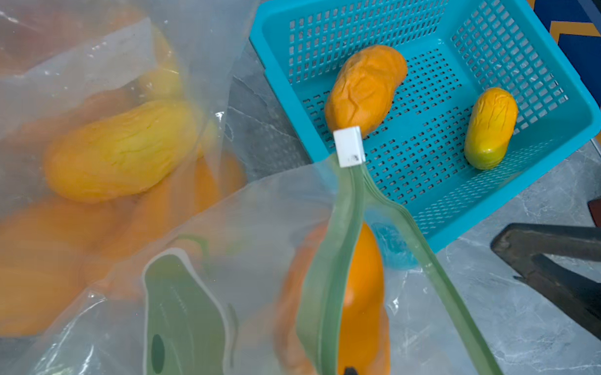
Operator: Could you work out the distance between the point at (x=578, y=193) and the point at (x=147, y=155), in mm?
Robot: I'd say 561 millimetres.
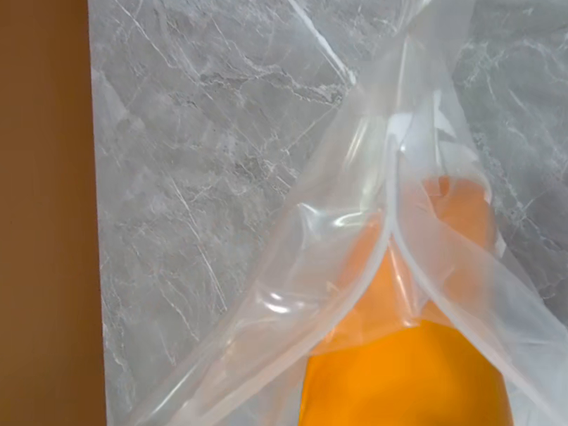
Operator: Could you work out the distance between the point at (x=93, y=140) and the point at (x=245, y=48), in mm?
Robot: I'd say 312 millimetres.
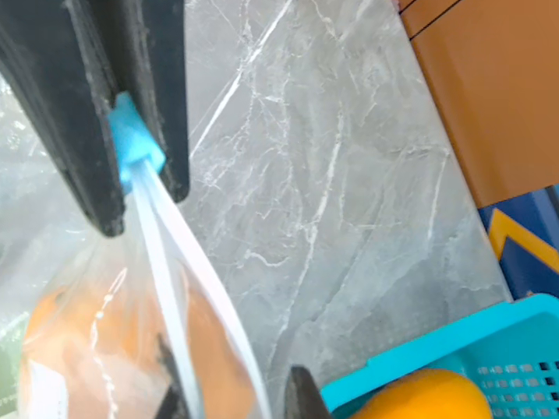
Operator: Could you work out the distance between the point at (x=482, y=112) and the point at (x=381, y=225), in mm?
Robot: I'd say 175 millimetres.
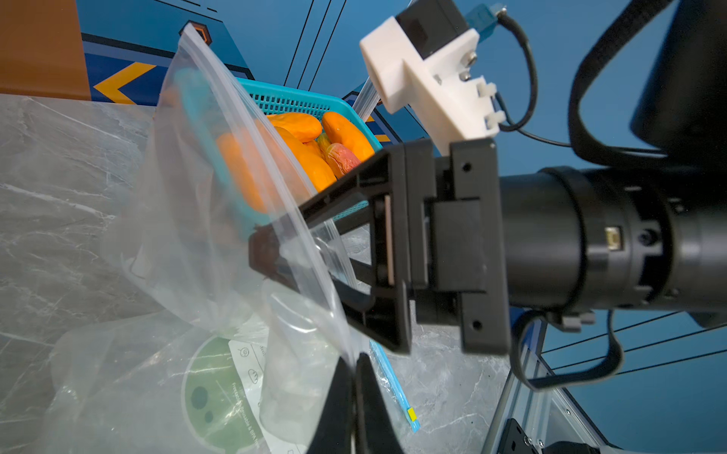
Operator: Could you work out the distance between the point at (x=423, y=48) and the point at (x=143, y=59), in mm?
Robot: I'd say 481 millimetres.
